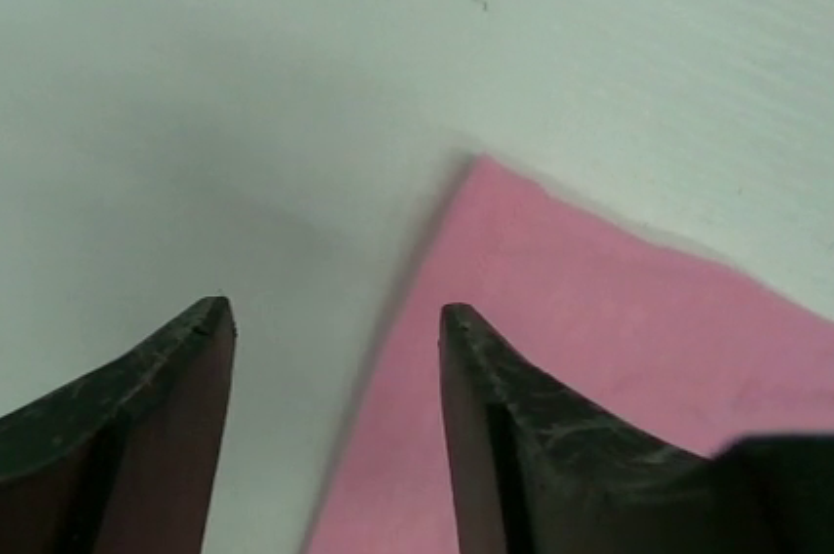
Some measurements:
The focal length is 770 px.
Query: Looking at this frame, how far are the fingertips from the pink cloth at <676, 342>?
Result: 11.3 cm.
